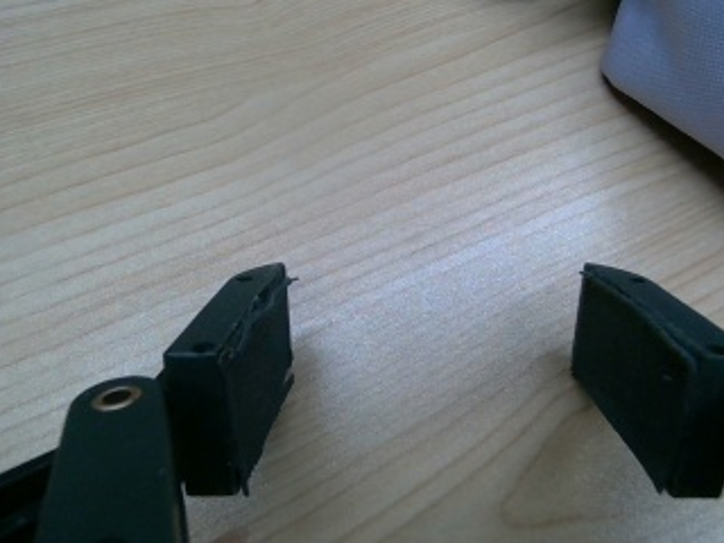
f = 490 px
The camera's distance to the surface at [679, 417] comes out to 6.3 cm.
The camera is separated from the surface at [374, 102] by 14.9 cm.
Depth-wise, of the surface at [10, 426] and the surface at [428, 46], the nearer is the surface at [10, 426].
The distance of the surface at [428, 46] from the surface at [580, 35] is about 5.2 cm.
